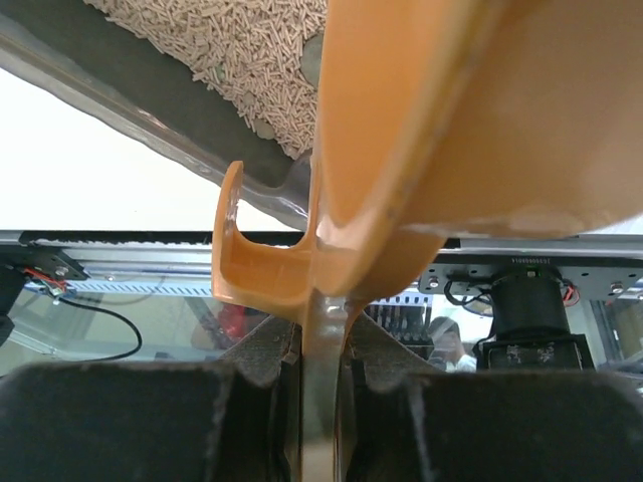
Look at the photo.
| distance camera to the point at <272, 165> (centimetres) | 22.9 |
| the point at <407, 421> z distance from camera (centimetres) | 4.0 |
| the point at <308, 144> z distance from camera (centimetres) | 22.8 |
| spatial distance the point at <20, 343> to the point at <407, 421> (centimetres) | 108.2 |
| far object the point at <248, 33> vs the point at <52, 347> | point at <52, 347> |
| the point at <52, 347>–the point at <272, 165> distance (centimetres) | 90.3 |
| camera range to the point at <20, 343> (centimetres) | 85.6 |
